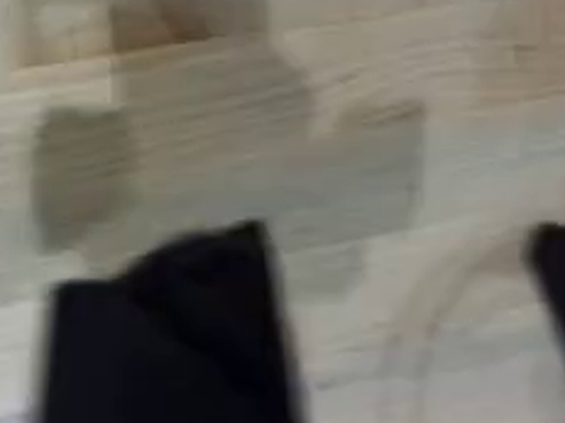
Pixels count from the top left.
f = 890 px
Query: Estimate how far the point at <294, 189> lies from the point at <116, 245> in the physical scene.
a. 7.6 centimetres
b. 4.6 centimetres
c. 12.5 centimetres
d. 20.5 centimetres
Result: a
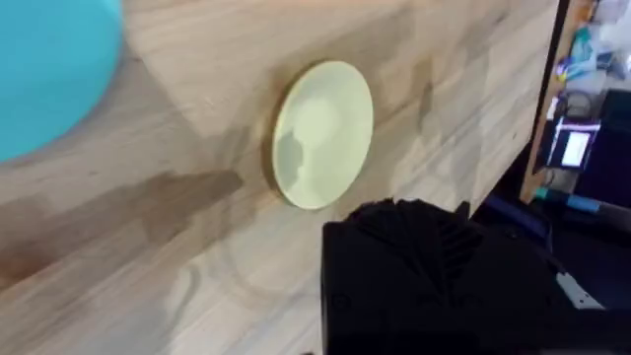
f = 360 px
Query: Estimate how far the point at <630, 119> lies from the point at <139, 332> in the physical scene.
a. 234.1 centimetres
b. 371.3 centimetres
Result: a
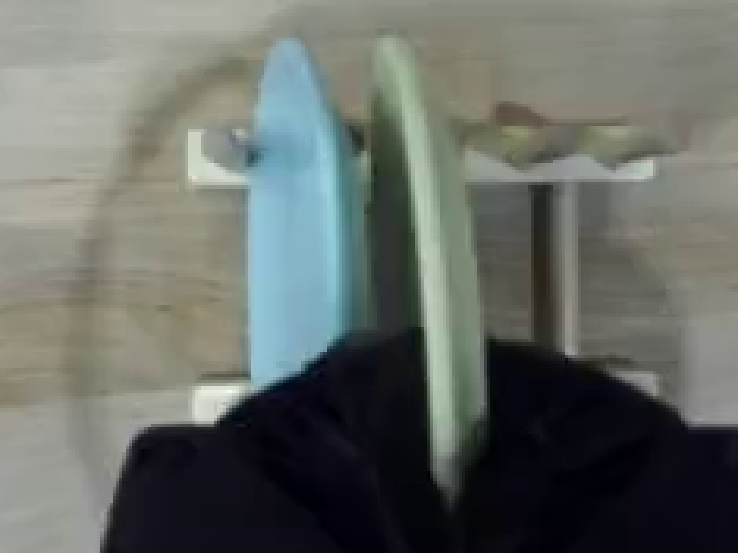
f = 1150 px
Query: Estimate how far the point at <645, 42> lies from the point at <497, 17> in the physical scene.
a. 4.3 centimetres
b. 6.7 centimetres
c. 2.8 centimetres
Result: a
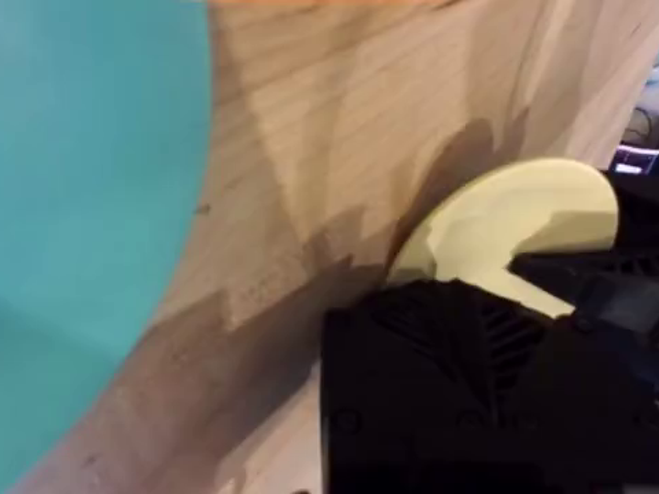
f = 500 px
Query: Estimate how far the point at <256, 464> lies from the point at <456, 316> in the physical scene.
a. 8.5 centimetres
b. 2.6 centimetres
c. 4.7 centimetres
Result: a
